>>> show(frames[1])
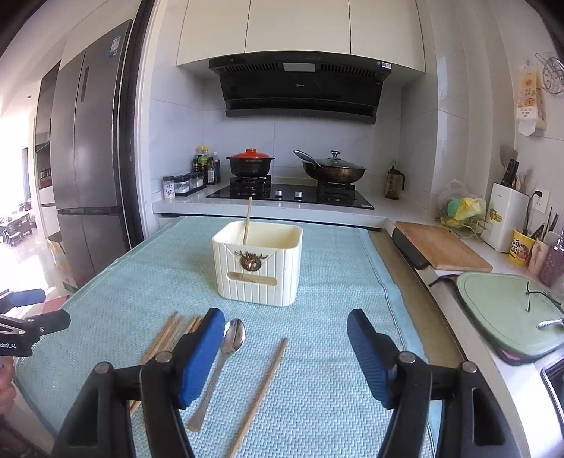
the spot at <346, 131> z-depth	49.2 inches
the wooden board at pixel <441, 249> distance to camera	19.7 inches
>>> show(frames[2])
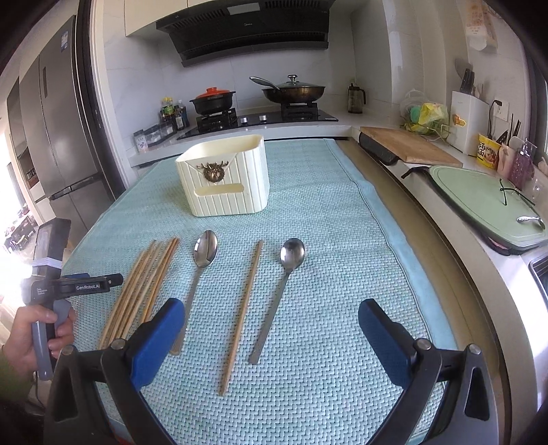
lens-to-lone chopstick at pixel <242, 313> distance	9.2 inches
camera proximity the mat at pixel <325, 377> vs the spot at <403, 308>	The mat at pixel <325, 377>
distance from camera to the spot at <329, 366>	7.0 inches
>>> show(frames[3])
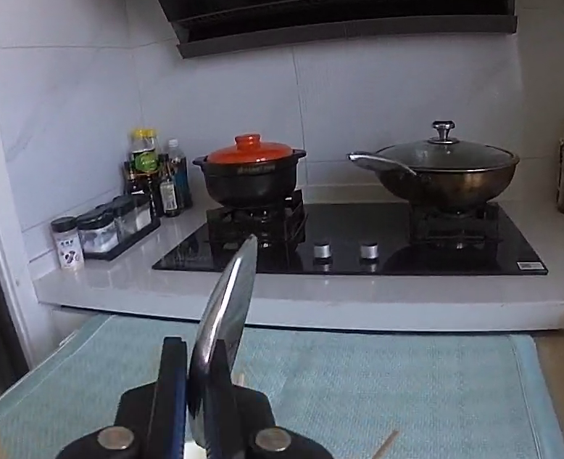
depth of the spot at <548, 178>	41.0 inches
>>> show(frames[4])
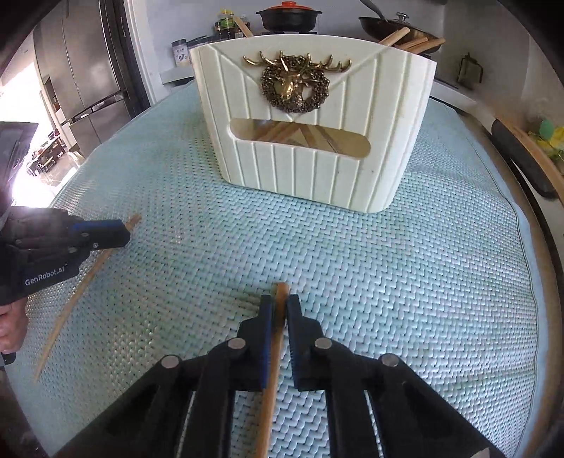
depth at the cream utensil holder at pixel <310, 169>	5.6 inches
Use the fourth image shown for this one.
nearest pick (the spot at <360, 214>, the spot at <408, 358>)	The spot at <408, 358>
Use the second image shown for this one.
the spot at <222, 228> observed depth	14.4 inches
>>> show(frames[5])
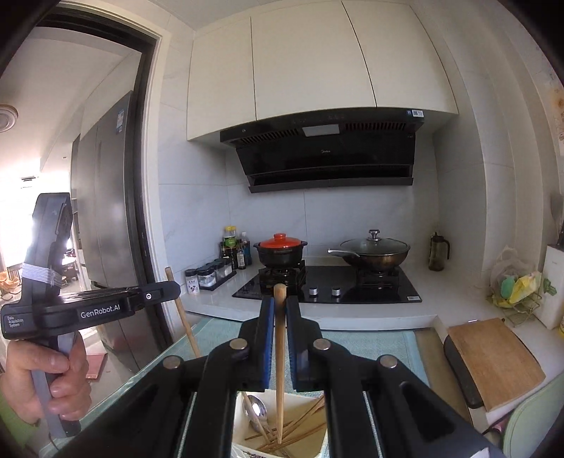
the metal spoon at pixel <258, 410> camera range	11.6 inches
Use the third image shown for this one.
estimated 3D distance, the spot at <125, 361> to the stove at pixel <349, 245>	18.2 inches
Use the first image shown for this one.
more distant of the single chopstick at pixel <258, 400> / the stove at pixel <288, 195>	The stove
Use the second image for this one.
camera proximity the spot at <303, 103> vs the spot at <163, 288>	The spot at <163, 288>
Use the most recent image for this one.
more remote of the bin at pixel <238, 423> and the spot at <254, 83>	The spot at <254, 83>
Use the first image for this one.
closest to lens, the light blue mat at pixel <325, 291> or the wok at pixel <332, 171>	The light blue mat
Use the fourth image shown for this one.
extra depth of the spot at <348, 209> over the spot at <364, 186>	0.9 inches
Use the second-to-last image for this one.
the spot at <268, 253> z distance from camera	5.7 inches
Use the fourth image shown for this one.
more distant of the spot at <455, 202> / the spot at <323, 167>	The spot at <455, 202>
